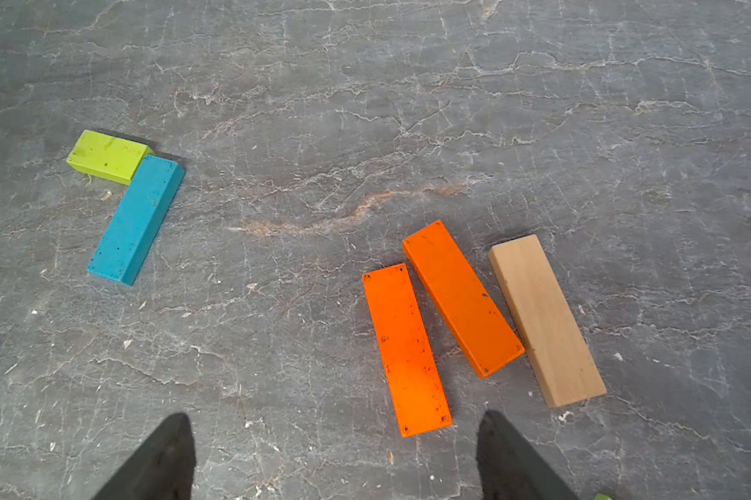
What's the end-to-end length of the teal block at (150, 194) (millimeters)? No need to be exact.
90 millimeters
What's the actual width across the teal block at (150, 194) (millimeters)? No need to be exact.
34 millimeters
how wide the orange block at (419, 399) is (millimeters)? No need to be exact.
29 millimeters
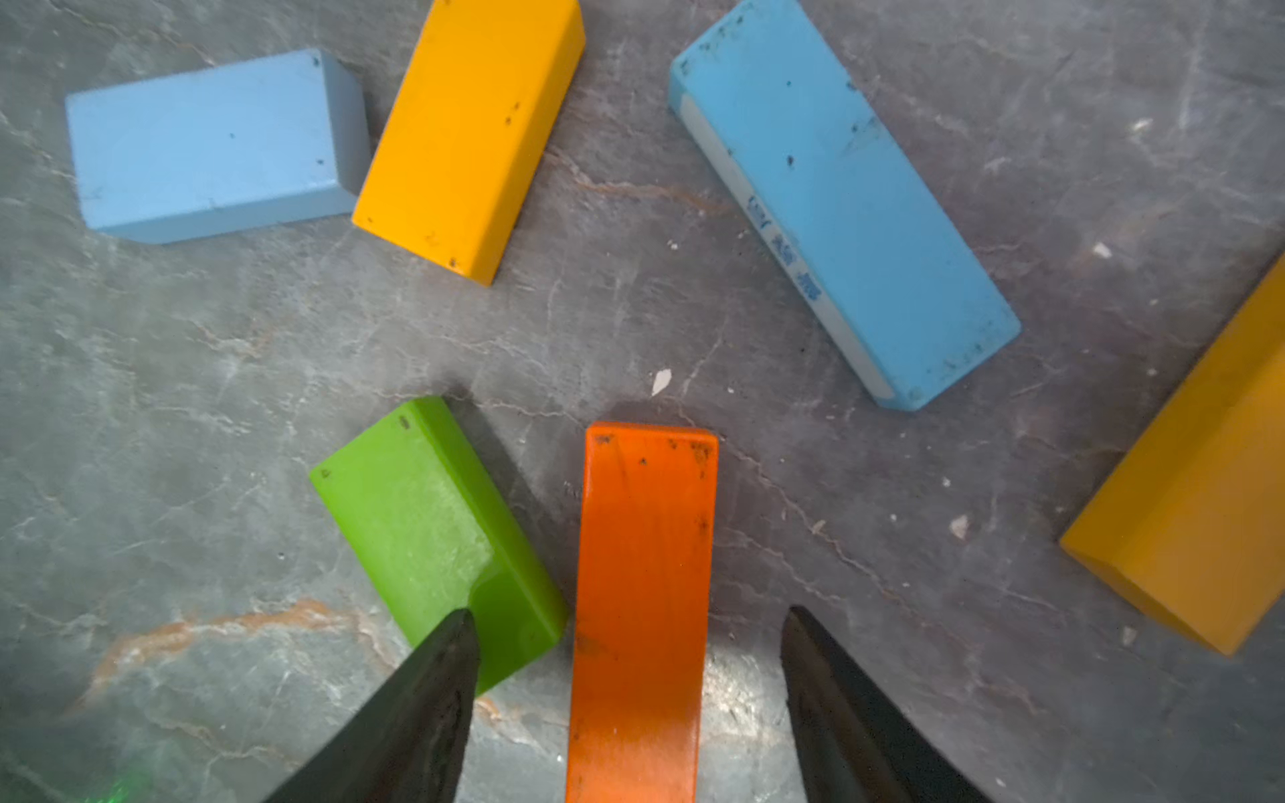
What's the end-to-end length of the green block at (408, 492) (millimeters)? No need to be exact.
60 millimeters
